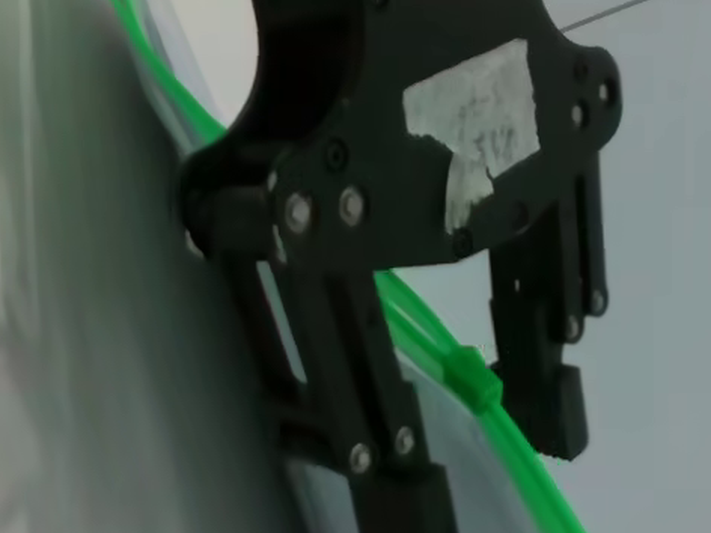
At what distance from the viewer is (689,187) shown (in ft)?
1.528

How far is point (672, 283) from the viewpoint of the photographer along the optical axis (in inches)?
17.70

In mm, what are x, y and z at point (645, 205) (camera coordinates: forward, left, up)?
(468, -149, 31)

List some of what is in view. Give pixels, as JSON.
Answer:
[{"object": "small slider", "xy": [473, 377]}]

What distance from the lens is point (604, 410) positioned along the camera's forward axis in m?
0.437

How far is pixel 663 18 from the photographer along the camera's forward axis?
1.661ft

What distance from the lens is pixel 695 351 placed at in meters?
0.435

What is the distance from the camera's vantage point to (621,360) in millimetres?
442

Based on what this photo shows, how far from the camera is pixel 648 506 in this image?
1.362 ft

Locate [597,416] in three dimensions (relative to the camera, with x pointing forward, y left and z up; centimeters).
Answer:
(43.7, -11.6, -7.2)

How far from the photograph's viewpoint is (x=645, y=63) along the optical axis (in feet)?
1.629
